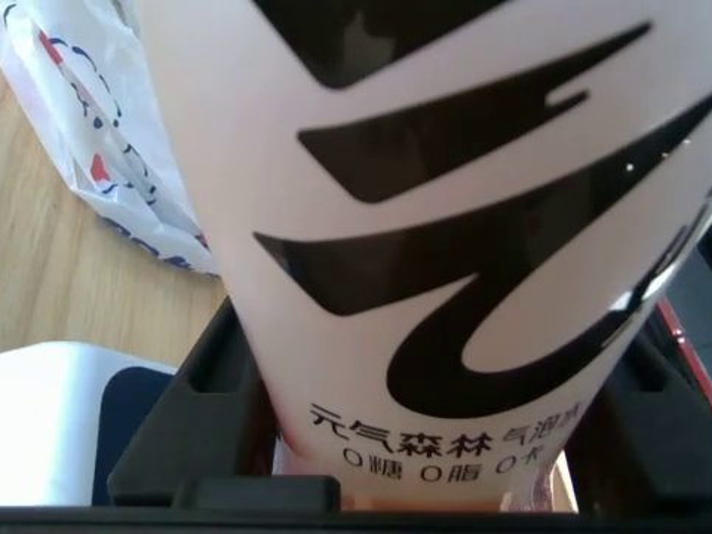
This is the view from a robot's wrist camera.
What's the distance between the bottle at (467, 223) and the spot at pixel (40, 80) (cm)?
19.4 centimeters.
Which one is less deep in the scene, the spot at pixel (129, 242) or the bottle at (467, 223)?
The bottle at (467, 223).
What's the camera's distance to the spot at pixel (40, 80) (cm)?
18.0 centimeters.
Using depth, how far is the spot at pixel (475, 386) from the spot at pixel (508, 467) (cm)?
2.3 centimeters.
So how far away from us is the spot at pixel (469, 377) in this picture (cm)?
6.1 centimeters.
Give the depth of the spot at pixel (98, 190) relative to the camera. (in cm)
19.9 centimeters.
